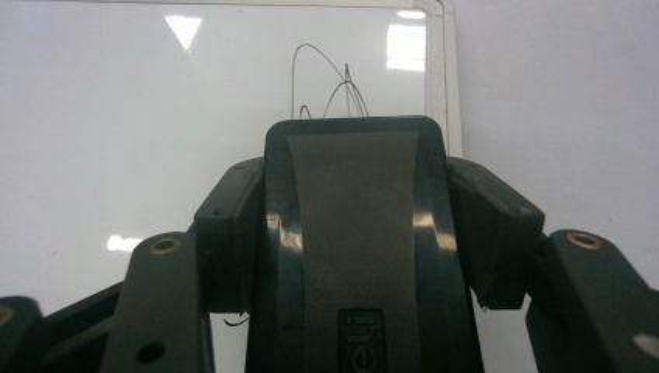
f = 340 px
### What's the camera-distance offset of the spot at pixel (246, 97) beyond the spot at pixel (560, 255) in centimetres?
About 13.0 cm.

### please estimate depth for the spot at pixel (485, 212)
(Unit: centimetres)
About 7.5 cm.

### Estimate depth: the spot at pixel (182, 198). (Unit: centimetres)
About 16.4 cm.

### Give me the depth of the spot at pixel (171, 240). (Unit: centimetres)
About 6.9 cm.

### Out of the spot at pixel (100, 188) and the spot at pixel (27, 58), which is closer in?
The spot at pixel (100, 188).

